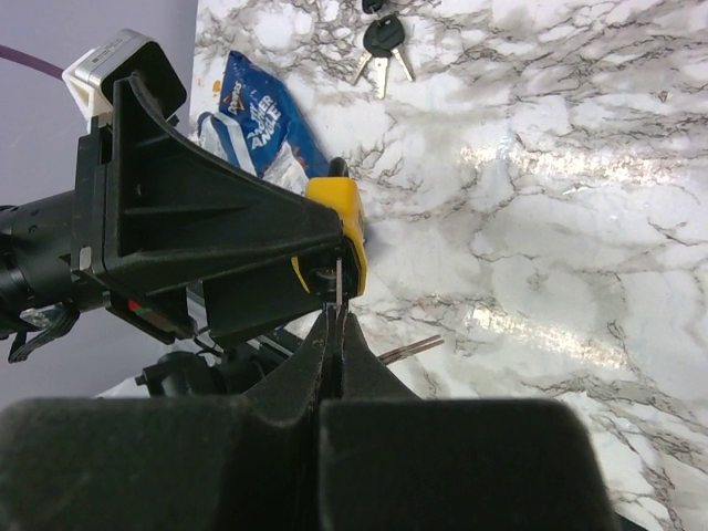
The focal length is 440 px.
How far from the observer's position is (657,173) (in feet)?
0.890

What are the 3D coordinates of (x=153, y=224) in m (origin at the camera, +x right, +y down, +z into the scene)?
(-0.076, -0.016, 0.162)

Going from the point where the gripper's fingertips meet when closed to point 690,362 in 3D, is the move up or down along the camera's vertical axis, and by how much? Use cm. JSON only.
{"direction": "down", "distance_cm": 3.9}

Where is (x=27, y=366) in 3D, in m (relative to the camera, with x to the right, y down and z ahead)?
(-0.481, 0.144, 0.626)

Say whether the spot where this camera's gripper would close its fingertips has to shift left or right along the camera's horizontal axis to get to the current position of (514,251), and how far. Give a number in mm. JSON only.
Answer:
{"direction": "right", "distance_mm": 128}

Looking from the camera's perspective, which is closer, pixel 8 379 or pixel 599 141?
pixel 599 141

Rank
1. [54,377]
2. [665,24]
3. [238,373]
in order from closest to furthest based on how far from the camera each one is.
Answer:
[665,24] < [238,373] < [54,377]

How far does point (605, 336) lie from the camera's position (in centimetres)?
29.6

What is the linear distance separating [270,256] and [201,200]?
0.040 metres

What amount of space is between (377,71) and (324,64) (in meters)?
0.079

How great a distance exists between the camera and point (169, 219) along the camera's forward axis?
0.536ft

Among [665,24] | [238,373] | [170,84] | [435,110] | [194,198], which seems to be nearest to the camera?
[194,198]

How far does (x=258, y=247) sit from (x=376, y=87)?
313 millimetres

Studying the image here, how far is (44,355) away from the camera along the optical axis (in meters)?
0.639

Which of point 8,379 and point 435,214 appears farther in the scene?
point 8,379

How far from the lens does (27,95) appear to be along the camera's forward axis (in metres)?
0.543

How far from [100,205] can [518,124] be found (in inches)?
11.38

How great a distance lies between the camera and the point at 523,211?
1.080 feet

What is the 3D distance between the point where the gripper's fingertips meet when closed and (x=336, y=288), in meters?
0.039

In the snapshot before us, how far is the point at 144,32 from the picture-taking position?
2.023ft

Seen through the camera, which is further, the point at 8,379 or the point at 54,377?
the point at 54,377

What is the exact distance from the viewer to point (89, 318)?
0.673m

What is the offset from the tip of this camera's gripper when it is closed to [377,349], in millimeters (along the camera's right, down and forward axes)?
(27, 61, 284)

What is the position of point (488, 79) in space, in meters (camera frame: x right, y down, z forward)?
(0.104, -0.150, 0.342)

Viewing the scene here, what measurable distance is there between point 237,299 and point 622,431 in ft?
0.883

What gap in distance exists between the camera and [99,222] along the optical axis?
15.5 centimetres
